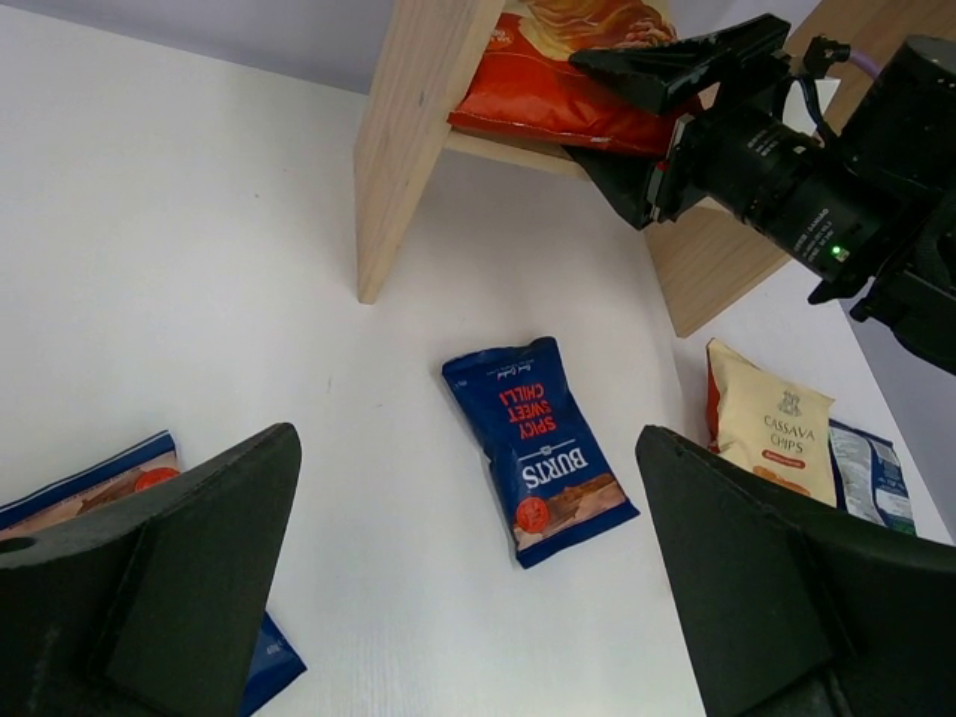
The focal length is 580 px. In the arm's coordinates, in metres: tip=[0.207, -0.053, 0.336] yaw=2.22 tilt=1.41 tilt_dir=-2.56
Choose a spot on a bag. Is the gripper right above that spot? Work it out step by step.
Bag: pixel (562, 496)
Where the gripper would land: (303, 607)
Gap right in the picture ≈ 0.203 m
Gap up in the picture ≈ 0.098 m
Picture right, in the arm's axes = (cos(yaw), sin(yaw)) = (cos(2.22), sin(2.22)) = (-0.605, 0.797)
Picture up, in the arm's axes = (-sin(yaw), cos(yaw)) = (-0.797, -0.605)
Move = gap right * picture right + gap up * picture up = 0.203 * (-0.605, 0.797) + 0.098 * (-0.797, -0.605) = (-0.201, 0.103) m
Goal = tip + move = (0.207, -0.053) + (-0.201, 0.103) = (0.006, 0.050) m
Distance to move = sqrt((-0.201)^2 + 0.103^2) = 0.226 m
Lined up (within 0.02 m)? 0.226 >= 0.02, so no
